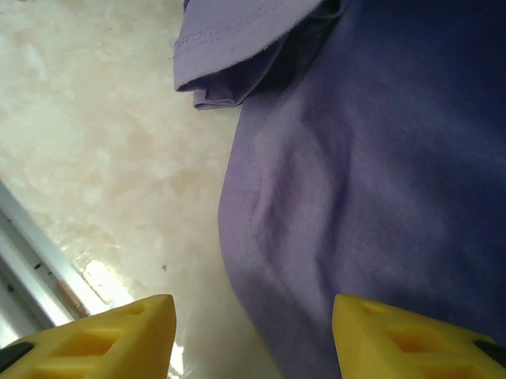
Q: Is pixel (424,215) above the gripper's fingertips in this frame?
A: yes
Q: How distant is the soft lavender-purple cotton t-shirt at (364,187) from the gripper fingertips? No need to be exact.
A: 0.08 meters
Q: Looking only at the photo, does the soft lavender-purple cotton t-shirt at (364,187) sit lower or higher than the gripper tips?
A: higher
